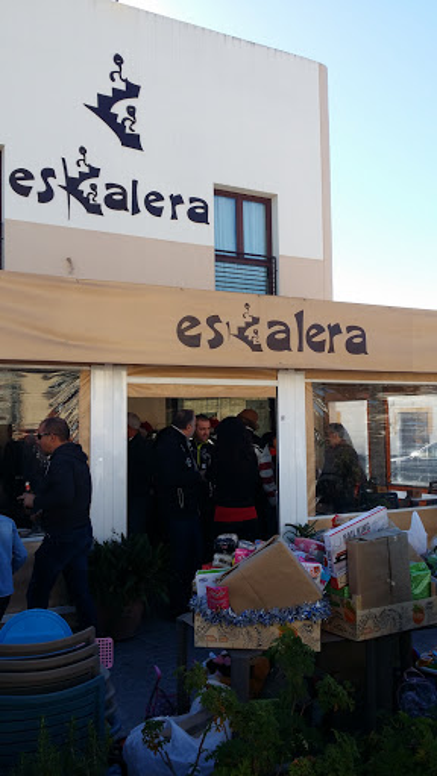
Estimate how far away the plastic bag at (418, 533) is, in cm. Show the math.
Edges: (415, 511), (419, 555)
Real span ≈ 32.4 cm
Apparent span = √((419 - 415)² + (555 - 511)²) = 44 px
Focal length ≈ 680 px
Distance from the camera = focal length × real span / apparent span = 680 × 32.4 / 44 = 500.7 cm
